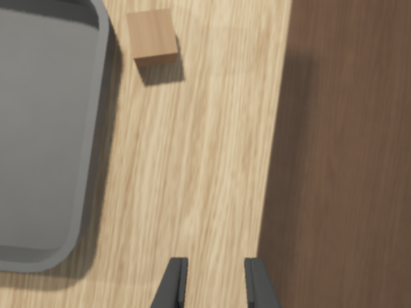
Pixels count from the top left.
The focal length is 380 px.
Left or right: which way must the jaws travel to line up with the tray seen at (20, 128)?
Left
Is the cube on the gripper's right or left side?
Left
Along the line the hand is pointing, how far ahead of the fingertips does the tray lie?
20.1 centimetres
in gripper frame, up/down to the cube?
Up 5.5 centimetres
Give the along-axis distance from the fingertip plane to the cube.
21.9 centimetres
